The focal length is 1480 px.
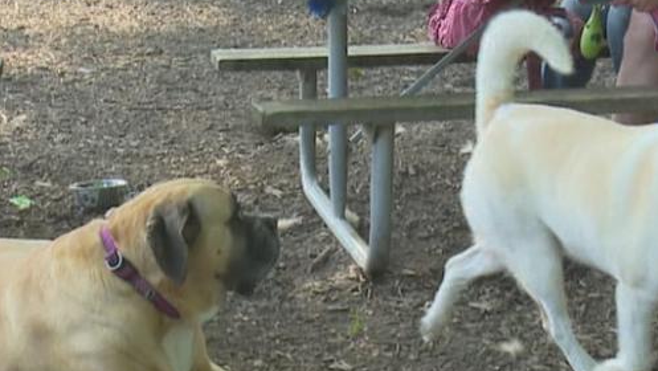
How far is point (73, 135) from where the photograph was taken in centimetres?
751

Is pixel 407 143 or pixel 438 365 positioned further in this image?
pixel 407 143

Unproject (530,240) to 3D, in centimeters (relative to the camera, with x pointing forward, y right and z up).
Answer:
(458, 61, -17)

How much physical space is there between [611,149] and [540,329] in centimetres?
82

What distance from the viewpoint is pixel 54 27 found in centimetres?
1073

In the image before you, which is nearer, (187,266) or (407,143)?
(187,266)

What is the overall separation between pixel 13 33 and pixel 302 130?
479 centimetres

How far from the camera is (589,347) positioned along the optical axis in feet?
15.7

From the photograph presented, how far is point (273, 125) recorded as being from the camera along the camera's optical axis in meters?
5.31

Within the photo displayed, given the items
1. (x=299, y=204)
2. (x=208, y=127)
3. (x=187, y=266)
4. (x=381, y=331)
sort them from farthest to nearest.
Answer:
(x=208, y=127), (x=299, y=204), (x=381, y=331), (x=187, y=266)

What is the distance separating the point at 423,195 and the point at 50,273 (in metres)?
2.43

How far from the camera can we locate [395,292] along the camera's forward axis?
527 centimetres

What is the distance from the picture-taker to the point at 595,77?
8488 mm

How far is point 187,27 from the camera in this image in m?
10.6

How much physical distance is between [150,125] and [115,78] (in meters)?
1.27

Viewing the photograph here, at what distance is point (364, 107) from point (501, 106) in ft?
1.83

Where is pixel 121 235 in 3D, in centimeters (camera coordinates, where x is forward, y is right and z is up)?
(419, -59, -14)

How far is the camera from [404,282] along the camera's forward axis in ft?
17.5

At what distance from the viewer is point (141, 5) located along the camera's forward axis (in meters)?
11.6

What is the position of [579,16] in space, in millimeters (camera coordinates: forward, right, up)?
(6423, 1061, 718)

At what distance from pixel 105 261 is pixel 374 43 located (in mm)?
5725

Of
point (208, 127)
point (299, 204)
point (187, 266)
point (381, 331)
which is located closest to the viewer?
point (187, 266)

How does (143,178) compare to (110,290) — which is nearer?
(110,290)
